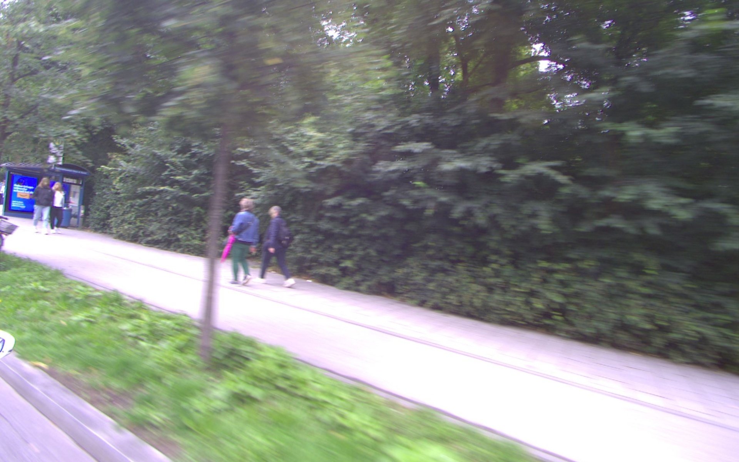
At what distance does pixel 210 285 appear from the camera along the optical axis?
712 cm

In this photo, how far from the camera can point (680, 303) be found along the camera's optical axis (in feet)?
18.5

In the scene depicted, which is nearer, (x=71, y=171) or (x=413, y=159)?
(x=413, y=159)

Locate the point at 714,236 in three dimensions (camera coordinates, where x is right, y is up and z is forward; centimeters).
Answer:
(513, 7, 568)

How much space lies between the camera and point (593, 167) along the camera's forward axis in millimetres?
6210

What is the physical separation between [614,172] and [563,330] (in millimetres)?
2574

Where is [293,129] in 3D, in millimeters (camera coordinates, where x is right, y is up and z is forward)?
(-825, 1147, 4044)

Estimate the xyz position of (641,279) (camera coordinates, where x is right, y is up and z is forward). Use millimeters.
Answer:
(4128, -559, 5795)

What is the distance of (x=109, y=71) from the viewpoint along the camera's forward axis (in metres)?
3.14

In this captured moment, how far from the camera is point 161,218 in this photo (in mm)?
12869

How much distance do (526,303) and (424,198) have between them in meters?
2.59

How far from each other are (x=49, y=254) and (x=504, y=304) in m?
9.67

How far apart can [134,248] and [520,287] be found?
1080cm

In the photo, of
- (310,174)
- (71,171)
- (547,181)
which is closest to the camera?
(547,181)

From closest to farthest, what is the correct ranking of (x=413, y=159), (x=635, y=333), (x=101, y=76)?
(x=101, y=76) < (x=635, y=333) < (x=413, y=159)

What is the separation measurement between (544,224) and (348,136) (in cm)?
344

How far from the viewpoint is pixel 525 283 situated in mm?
6583

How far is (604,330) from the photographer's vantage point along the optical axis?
19.9 ft

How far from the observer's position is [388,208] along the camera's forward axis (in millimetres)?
7808

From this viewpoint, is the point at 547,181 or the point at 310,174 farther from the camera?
the point at 310,174

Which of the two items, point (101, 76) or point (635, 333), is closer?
point (101, 76)

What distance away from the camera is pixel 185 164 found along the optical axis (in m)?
12.2

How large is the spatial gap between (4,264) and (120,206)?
8377mm
